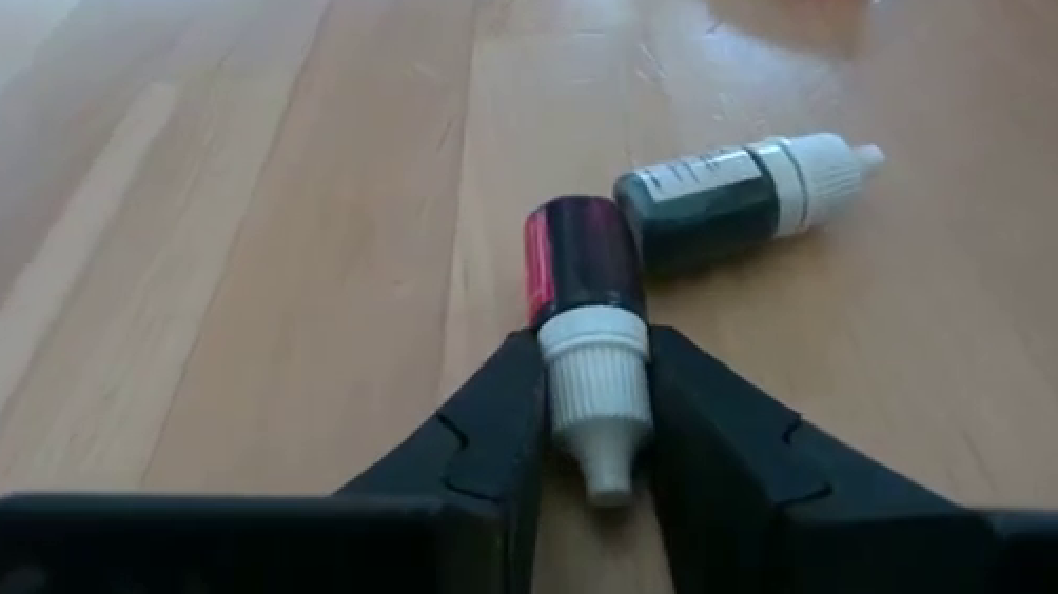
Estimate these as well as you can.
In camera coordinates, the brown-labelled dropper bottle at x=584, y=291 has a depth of 9.4 cm.
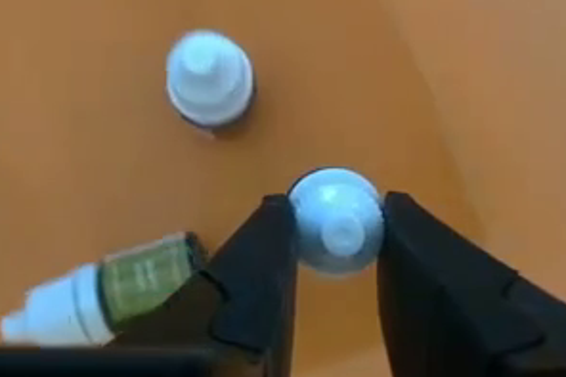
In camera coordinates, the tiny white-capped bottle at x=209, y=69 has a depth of 11.6 cm.
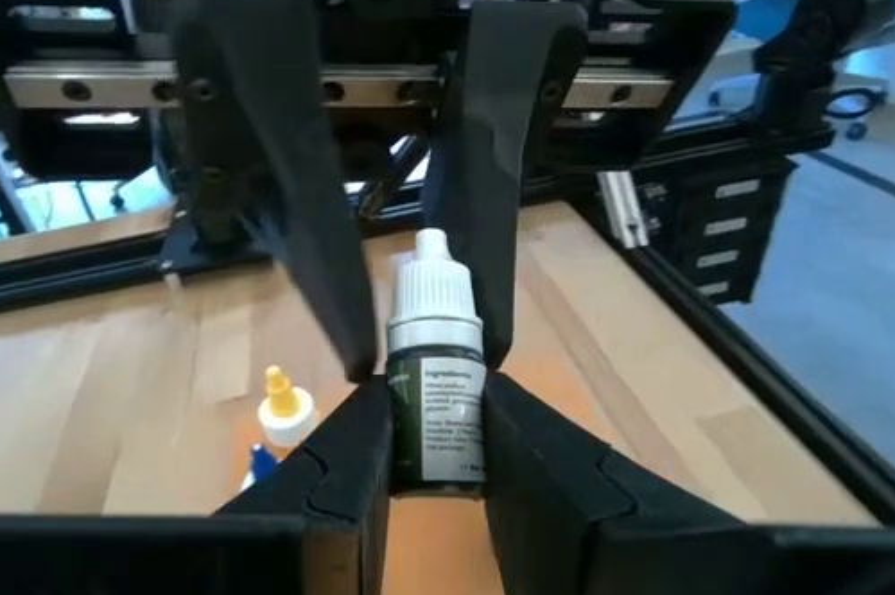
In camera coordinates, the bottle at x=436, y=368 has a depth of 9.7 cm.
